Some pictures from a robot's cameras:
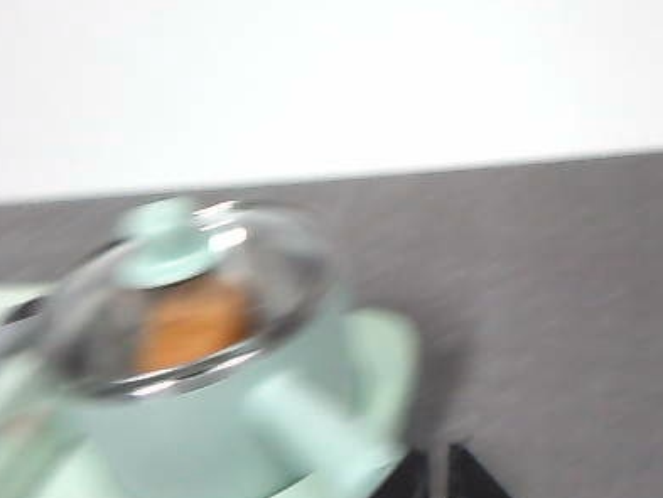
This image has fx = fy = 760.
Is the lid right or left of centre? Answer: left
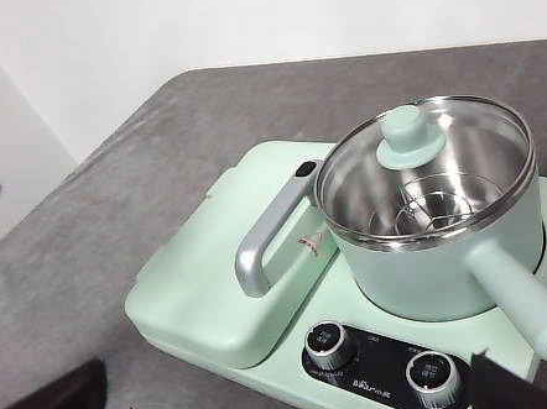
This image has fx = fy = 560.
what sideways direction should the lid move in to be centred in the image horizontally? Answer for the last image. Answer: left
